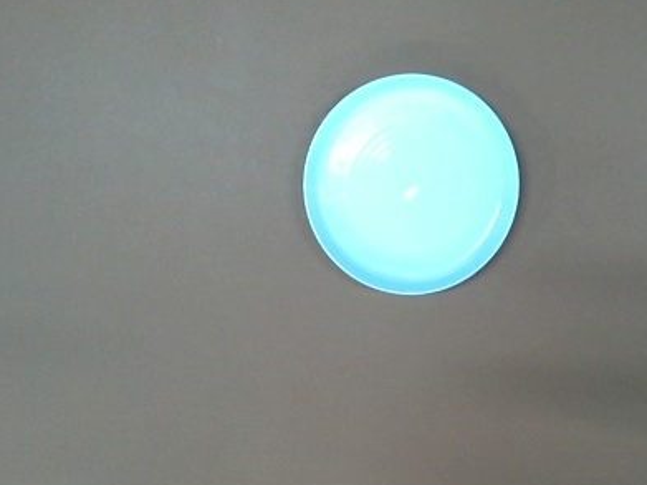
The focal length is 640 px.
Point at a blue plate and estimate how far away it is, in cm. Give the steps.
Position in the image: (412, 179)
Edges: (412, 75), (412, 293)
Size in the image = 293 - 75 = 218 px
Actual size ≈ 18.4 cm
Distance = focal length * actual size / size in the image = 640 * 18.4 / 218 = 54.0 cm
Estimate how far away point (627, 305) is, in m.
0.574
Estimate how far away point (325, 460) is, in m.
0.629
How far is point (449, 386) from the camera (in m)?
0.603
